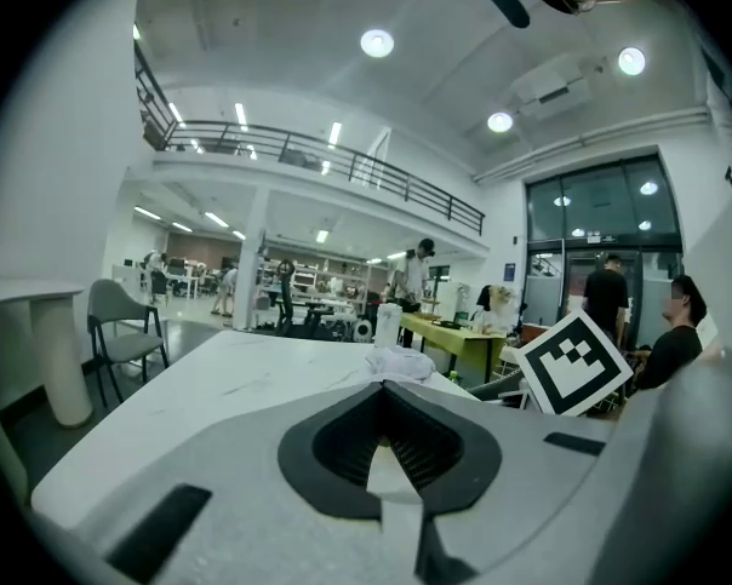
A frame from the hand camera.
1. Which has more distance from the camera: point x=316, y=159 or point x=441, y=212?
point x=441, y=212
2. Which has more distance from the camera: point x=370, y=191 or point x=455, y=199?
point x=455, y=199
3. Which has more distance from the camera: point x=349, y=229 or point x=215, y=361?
point x=349, y=229
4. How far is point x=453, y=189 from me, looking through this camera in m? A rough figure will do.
That's 4.0 meters.
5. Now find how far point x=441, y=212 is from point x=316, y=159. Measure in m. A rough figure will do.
Somewhere around 2.9 meters.
